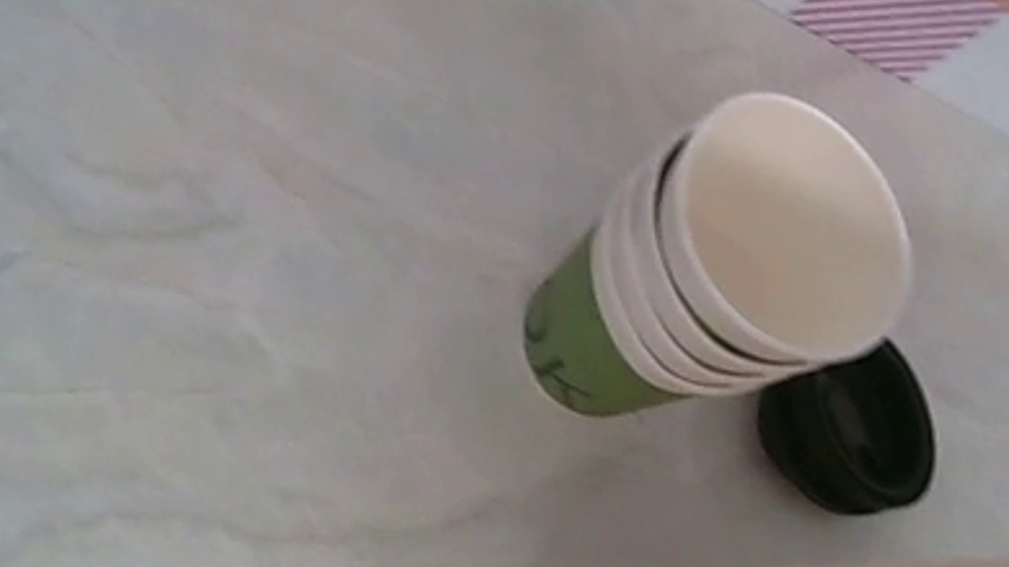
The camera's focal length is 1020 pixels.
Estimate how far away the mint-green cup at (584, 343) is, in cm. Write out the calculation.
Actual span ≈ 6.0 cm
Opposite edges: (549, 275), (621, 412)
Span in the image = √((621 - 549)² + (412 - 275)²) = 155 px
Depth = focal length · actual span / span in the image = 1020 · 6.0 / 155 = 39.5 cm
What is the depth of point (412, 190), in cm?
44.0
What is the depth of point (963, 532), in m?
0.503
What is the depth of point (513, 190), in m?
0.461
